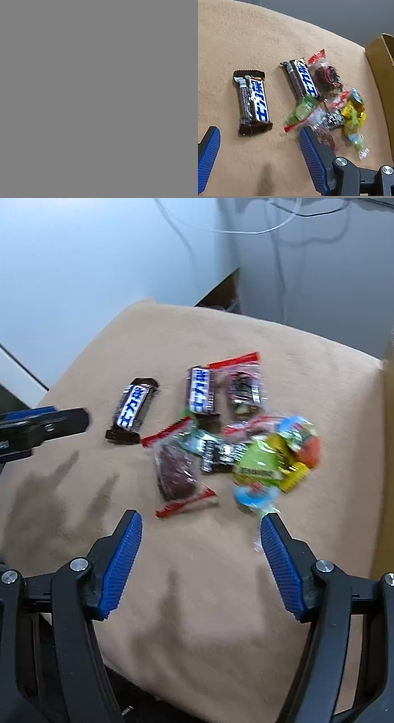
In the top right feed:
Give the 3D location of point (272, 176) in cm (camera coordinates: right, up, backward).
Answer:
(-2.3, -9.3, -17.8)

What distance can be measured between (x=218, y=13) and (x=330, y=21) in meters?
0.642

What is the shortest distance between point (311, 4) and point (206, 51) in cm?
61.9

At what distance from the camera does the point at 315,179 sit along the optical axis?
8.4cm

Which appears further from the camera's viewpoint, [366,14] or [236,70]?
[366,14]

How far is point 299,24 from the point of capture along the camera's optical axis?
289 mm

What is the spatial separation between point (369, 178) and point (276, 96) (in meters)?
0.163

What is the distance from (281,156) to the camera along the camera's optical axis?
192 mm

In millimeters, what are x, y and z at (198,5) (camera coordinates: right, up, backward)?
(-160, 159, -213)

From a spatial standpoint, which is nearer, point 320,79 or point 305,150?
point 305,150

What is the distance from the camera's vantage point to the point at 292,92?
23.0cm

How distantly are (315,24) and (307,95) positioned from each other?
66.0 cm

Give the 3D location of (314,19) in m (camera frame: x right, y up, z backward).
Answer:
(0.104, 0.375, -0.735)

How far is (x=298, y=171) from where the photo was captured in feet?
0.636

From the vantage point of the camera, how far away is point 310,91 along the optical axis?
222mm

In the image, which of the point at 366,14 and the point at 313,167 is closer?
the point at 313,167

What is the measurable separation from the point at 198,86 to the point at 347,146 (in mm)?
225

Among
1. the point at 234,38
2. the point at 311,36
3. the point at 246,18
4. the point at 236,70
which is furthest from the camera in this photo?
the point at 311,36

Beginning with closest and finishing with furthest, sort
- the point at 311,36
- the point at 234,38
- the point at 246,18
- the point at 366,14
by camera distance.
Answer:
the point at 234,38 < the point at 246,18 < the point at 311,36 < the point at 366,14

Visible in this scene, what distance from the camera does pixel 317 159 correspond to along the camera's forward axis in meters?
0.087

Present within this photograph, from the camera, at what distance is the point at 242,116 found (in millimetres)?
179

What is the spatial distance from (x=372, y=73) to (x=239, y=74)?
27.9cm

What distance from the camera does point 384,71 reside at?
0.978ft
